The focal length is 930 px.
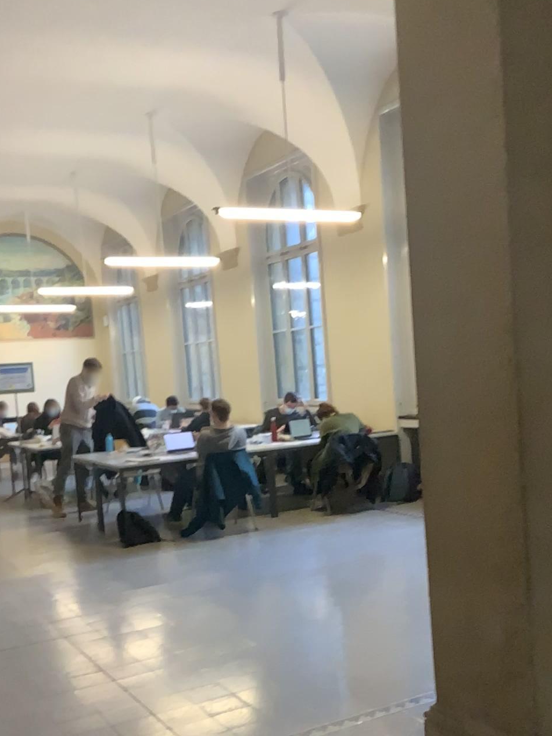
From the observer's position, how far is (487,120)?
290cm

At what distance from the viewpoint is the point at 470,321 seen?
3.02m

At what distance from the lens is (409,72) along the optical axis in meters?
3.30

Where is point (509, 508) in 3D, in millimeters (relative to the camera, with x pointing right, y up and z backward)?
(763, -458, -2983)

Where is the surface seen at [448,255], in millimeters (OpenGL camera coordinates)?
(566, 368, -3053)

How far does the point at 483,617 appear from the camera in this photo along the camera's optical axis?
3.09 meters

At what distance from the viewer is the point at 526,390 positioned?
2.85m

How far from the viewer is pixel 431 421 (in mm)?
3211

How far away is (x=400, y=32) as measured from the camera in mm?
3311

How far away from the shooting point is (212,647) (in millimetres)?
4883

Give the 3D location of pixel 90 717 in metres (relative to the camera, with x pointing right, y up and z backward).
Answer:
(-0.81, -1.53, -4.03)

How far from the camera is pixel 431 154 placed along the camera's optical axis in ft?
10.4
